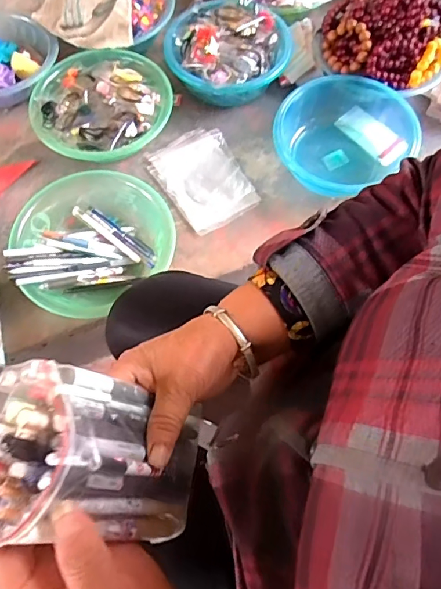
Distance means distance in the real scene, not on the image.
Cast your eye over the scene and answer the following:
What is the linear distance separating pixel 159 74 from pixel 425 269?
701mm

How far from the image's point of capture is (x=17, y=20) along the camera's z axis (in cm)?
86.3

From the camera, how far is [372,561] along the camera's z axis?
21.1 centimetres

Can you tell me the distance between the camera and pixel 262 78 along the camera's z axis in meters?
0.803

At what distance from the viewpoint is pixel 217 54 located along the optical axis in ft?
2.629

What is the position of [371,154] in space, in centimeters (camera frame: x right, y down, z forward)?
(26.2, -25.1, 82.5)

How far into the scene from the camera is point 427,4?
2.612 ft

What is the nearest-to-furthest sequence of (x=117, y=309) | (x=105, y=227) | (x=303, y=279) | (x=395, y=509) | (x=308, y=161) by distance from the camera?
(x=395, y=509), (x=303, y=279), (x=117, y=309), (x=105, y=227), (x=308, y=161)

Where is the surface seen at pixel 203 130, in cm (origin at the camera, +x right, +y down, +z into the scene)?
(-3.3, -29.6, 81.5)

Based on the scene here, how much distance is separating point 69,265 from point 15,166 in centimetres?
26.7

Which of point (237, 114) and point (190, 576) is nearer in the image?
point (190, 576)

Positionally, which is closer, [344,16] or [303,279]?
[303,279]

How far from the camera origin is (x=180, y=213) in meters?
0.758

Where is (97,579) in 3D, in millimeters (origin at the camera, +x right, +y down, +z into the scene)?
(-61, 138, 226)

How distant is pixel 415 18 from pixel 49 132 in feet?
2.097

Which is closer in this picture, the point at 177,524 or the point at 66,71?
the point at 177,524

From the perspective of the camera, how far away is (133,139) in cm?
76.5

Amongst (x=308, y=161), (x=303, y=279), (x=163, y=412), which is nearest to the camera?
(x=163, y=412)

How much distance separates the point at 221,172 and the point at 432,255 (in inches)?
22.48

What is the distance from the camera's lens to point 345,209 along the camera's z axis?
375 mm

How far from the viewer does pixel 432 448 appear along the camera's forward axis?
8.21 inches

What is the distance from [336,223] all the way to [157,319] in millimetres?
243
